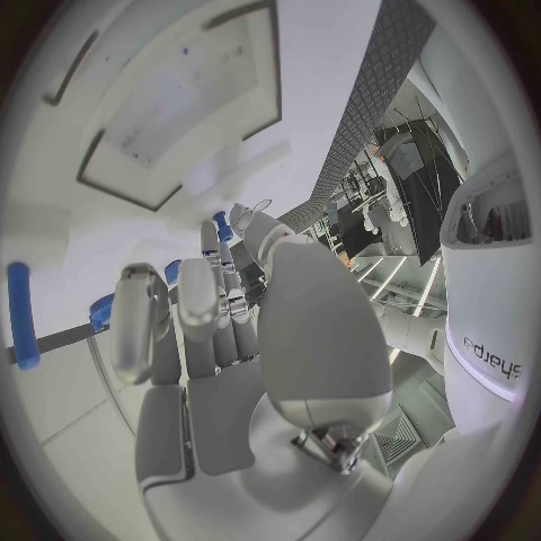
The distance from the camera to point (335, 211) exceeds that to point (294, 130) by 1687 mm.
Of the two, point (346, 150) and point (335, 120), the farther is point (346, 150).
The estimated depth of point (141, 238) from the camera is 90 mm.
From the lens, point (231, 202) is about 120 mm away.
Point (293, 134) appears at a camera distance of 84 mm.
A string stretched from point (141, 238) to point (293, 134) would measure 122 mm.
